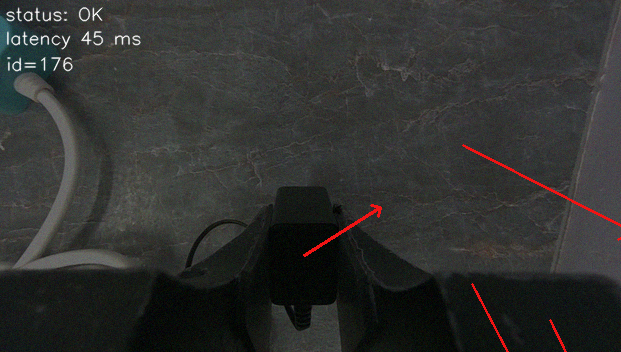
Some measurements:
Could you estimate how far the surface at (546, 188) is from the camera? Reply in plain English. The camera is separated from the surface at (546, 188) by 204 millimeters.
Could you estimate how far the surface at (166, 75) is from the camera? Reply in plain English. The camera is separated from the surface at (166, 75) by 189 millimeters.
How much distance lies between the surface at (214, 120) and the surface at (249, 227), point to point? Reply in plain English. The segment joining the surface at (214, 120) and the surface at (249, 227) has a length of 100 millimeters.
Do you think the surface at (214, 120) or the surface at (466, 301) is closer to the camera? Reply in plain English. Looking at the surface at (214, 120) and the surface at (466, 301), the camera sits closer to the surface at (466, 301).
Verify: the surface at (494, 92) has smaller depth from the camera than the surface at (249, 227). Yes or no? no
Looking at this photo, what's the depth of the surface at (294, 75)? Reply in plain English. The surface at (294, 75) has a depth from the camera of 194 millimeters.
